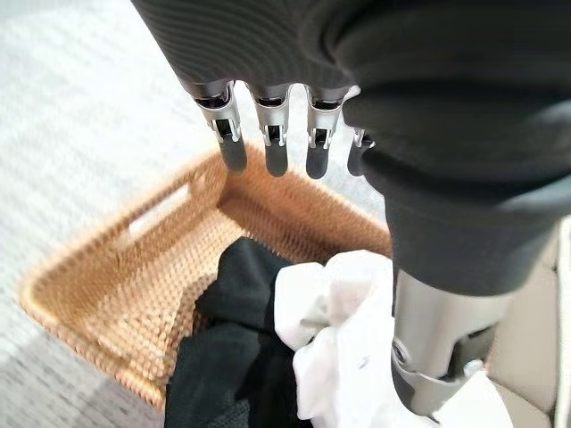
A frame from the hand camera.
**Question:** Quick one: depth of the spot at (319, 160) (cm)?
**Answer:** 17 cm.

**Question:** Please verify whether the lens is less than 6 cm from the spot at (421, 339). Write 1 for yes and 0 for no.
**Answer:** 0

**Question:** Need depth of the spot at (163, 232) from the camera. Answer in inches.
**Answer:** 13 in.

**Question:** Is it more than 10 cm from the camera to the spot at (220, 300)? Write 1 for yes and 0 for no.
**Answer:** 1

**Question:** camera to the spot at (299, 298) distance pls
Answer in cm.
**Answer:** 23 cm.

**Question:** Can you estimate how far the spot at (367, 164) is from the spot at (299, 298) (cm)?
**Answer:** 18 cm.

